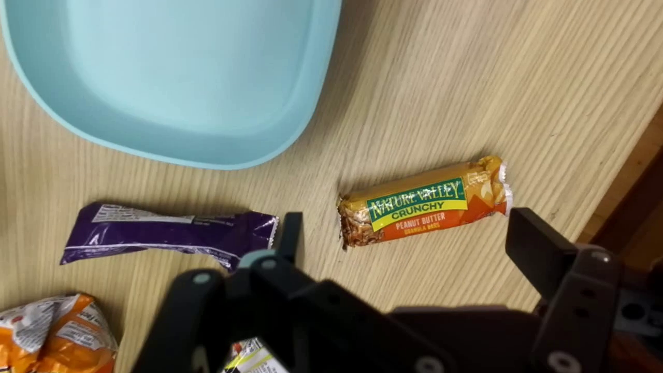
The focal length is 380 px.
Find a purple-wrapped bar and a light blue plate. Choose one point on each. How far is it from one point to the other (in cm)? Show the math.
Purple-wrapped bar: at (165, 233), depth ≈ 25.5 cm
Light blue plate: at (191, 77), depth ≈ 25.2 cm
Gap across the image ≈ 10.6 cm
Depth gap = 25.5 − 25.2 = 0.3 cm
Distance = √(gap across the image² + depth gap²) = √(10.6² + 0.3²) = 10.6 cm
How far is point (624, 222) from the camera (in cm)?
96.8
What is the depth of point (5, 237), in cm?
29.6
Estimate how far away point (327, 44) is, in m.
0.218
